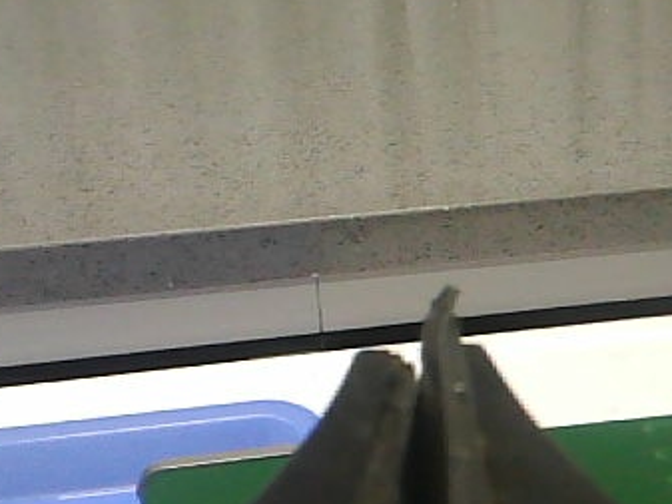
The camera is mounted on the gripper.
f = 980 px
please estimate depth for point 148,86 Answer: Approximately 0.818 metres.
which is nearer, point 296,82 or point 240,393 Answer: Point 240,393.
So how far away from us is point 397,259 in this picture? Answer: Approximately 0.598 metres.
depth of point 214,190 Answer: Approximately 0.629 metres.
How far off is point 154,242 from whoever took this picture? Answer: Approximately 0.584 metres.
Report the depth value at point 180,253. Answer: Approximately 0.589 metres.
how far away is point 296,82 from point 154,242 Answer: Approximately 0.267 metres.
